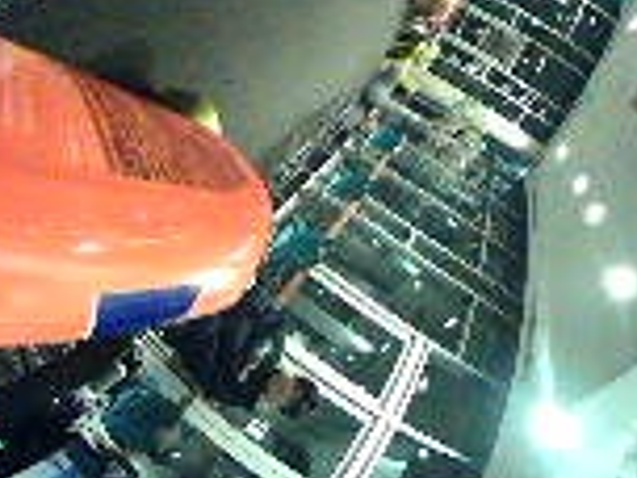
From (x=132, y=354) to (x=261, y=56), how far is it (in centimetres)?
189.1

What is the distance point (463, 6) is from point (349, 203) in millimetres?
4995

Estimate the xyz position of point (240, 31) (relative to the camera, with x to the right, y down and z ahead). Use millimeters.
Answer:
(-421, -1168, 1502)

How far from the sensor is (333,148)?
182.20 inches

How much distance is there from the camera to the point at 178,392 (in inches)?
93.40

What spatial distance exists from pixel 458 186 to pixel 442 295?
6.226ft

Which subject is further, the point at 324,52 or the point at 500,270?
the point at 500,270

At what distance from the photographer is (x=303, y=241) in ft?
9.74

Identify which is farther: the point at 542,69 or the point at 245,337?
the point at 542,69

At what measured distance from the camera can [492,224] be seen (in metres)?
4.63

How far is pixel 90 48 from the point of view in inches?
32.69

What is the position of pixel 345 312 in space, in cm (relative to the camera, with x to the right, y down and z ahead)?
(31.3, 82.6, 370.3)

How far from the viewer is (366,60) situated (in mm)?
4059

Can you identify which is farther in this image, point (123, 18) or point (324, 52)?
point (324, 52)

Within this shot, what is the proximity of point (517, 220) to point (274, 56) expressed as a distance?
14.843 ft

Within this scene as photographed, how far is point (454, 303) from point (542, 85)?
177.88 inches

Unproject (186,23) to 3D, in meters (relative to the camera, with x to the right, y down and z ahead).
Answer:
(-0.599, -0.973, 1.138)

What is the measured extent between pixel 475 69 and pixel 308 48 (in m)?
4.62

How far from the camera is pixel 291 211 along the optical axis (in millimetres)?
3931

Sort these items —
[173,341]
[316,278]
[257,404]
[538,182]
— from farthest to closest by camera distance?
[538,182] > [316,278] > [257,404] > [173,341]

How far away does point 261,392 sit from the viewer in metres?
1.62

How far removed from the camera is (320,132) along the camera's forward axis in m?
4.12

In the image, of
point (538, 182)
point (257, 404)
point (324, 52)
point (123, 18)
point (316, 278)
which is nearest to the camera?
point (123, 18)
